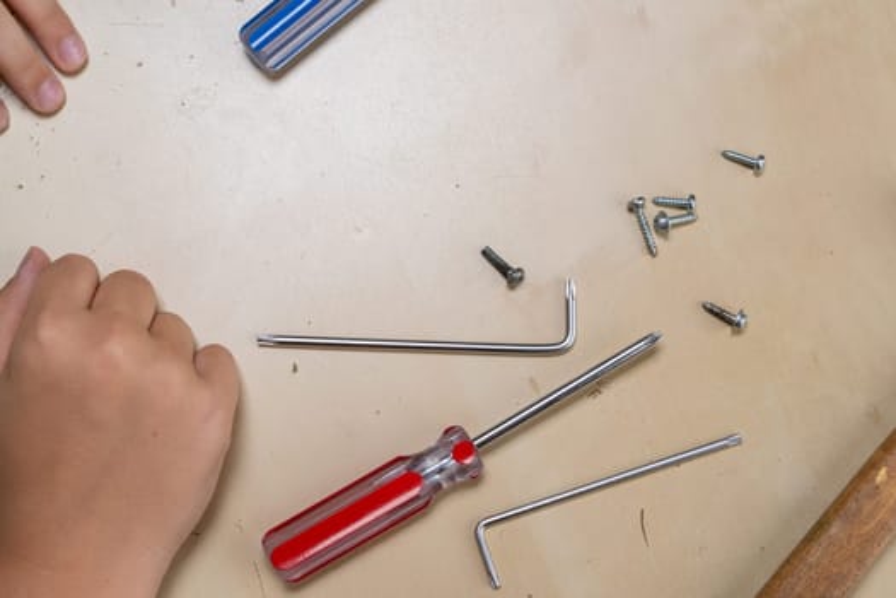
The camera's distance to the silver screw at x=644, y=224 comes out to 536 millimeters.
The camera sees the red screwdriver at a depth of 493 millimeters.
In camera coordinates, the short allen wrench at x=441, y=344 has a depth of 520 millimeters.
Along the camera's viewing axis, the spot at pixel x=705, y=77 is 555 millimeters out.
Along the camera's viewing axis, the spot at pixel x=608, y=31 is 552 millimeters out.
The depth of the spot at pixel x=514, y=328 is 528 millimeters.
The range from the camera to the spot at pixel x=403, y=122 is 536 millimeters.
